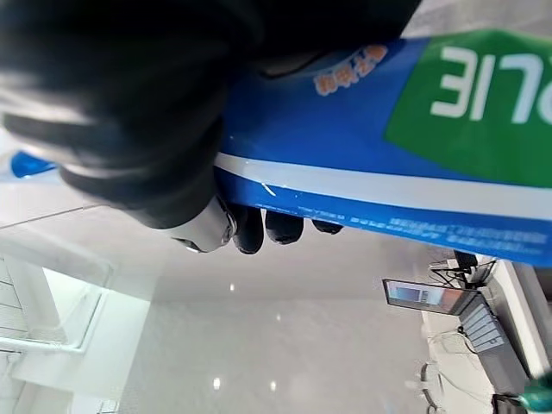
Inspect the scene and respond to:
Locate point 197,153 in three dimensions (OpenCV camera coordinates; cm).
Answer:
(-1.7, -1.7, 6.8)

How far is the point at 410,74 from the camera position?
0.06 meters

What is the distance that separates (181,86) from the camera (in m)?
0.06

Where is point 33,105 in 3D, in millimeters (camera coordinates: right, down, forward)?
(-42, -21, 50)

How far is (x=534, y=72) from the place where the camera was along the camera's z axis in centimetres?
5.5

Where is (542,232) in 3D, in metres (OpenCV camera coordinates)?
(0.063, 0.003, 0.061)

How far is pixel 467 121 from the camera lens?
0.197 ft

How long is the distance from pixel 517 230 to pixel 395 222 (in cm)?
2.5

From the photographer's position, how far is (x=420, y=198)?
68 millimetres

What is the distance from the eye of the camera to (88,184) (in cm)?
6.3

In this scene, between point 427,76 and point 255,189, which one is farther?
point 255,189

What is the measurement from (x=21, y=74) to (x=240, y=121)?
0.05m

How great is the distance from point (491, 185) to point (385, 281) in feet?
2.98

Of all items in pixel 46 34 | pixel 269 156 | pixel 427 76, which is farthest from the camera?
pixel 269 156

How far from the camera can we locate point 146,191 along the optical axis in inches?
2.60

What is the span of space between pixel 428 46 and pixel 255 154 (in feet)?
0.16

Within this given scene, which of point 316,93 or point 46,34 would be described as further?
point 316,93

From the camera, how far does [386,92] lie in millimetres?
64

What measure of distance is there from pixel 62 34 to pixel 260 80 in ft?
0.17

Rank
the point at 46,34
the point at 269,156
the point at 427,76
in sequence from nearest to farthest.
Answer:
the point at 46,34, the point at 427,76, the point at 269,156

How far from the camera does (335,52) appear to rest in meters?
0.07

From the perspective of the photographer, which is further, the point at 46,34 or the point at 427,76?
the point at 427,76
